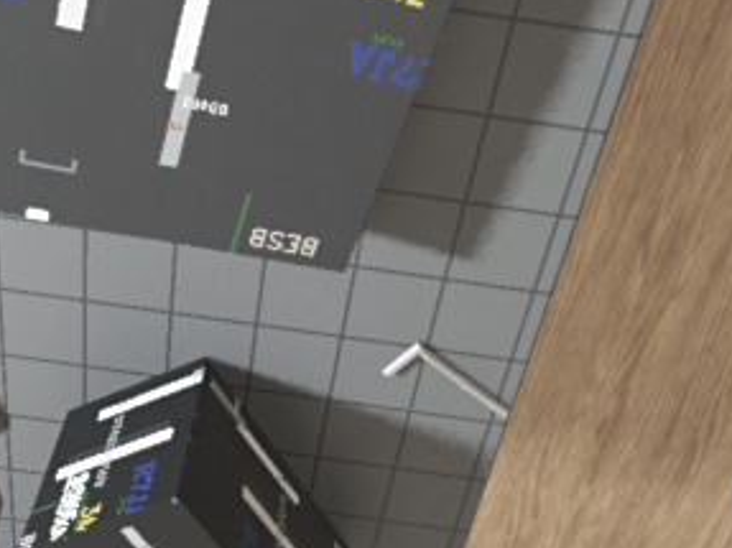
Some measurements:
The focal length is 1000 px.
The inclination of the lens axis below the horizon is 55°.
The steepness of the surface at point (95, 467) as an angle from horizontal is 90°.
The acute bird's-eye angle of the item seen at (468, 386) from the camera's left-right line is 43°.
